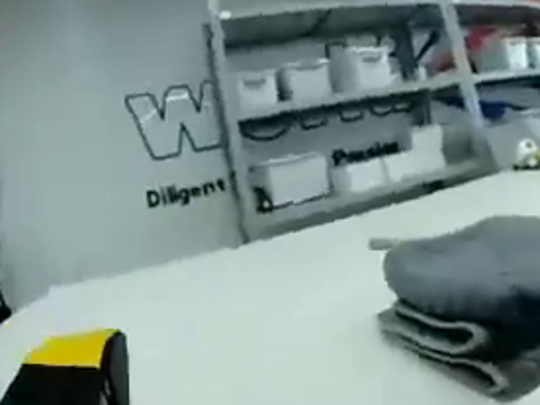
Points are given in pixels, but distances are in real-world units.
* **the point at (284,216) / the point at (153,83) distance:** 125 cm.
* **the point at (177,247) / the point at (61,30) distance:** 166 cm.
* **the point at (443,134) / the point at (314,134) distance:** 90 cm.
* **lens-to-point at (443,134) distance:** 266 cm.
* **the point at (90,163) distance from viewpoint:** 251 cm.
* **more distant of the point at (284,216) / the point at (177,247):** The point at (177,247).
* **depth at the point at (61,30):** 242 cm.
